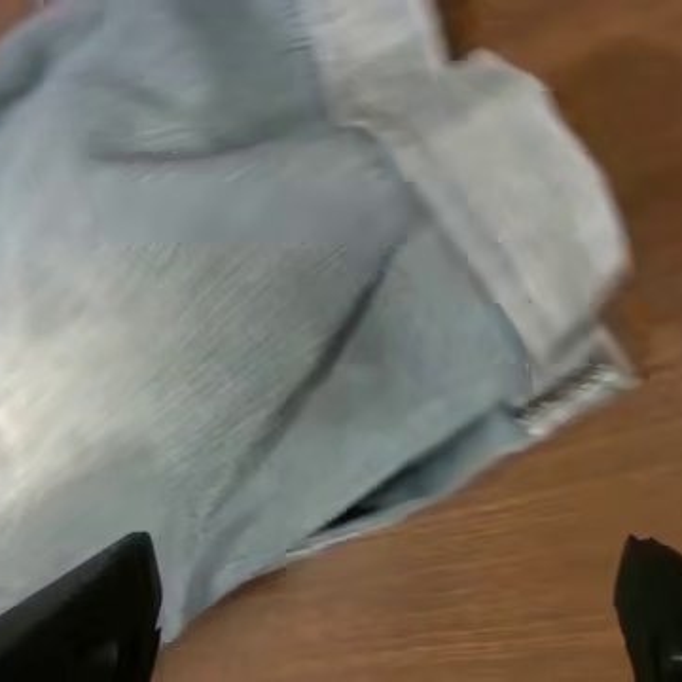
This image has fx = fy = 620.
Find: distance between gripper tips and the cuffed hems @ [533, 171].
12.5 cm
